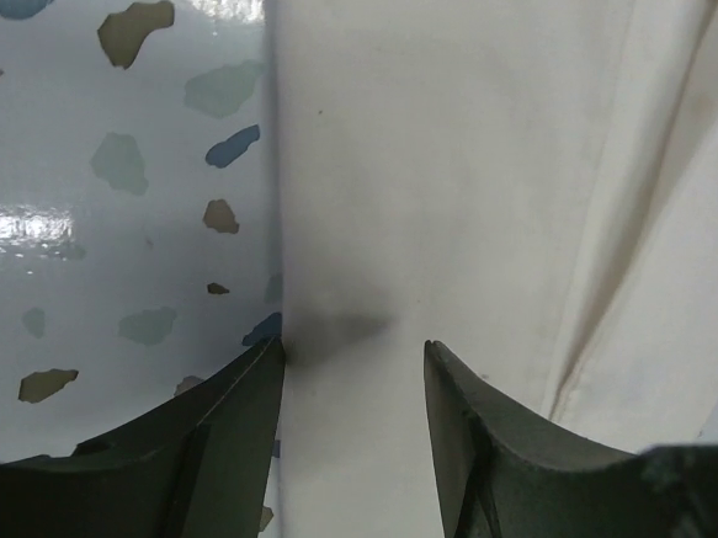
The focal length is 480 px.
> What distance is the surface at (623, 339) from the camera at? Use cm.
roughly 22.4 cm
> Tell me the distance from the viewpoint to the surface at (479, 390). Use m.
roughly 0.100 m
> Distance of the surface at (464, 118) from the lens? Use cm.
roughly 15.0 cm
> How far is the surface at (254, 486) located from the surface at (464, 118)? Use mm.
roughly 120 mm
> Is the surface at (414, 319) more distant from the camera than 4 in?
yes
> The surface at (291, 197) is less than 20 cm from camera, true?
yes
